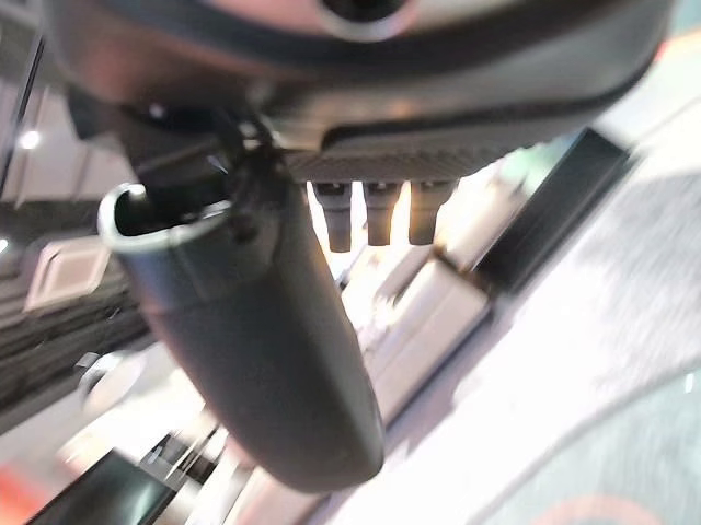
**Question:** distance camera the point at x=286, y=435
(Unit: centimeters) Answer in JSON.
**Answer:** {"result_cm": 7.7}

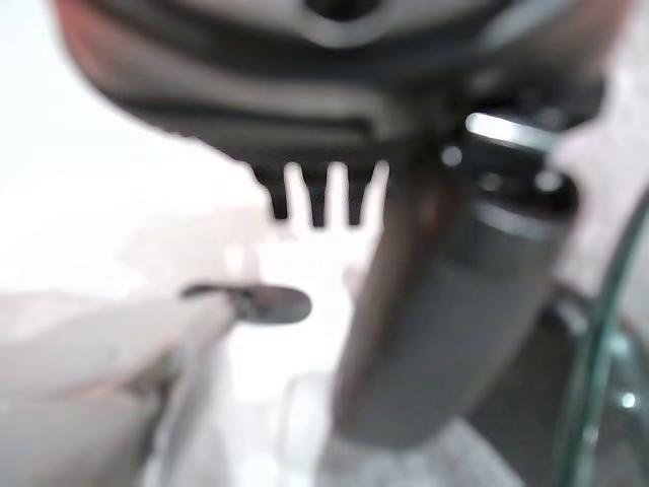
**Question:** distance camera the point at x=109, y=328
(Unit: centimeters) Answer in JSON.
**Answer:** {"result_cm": 11.1}

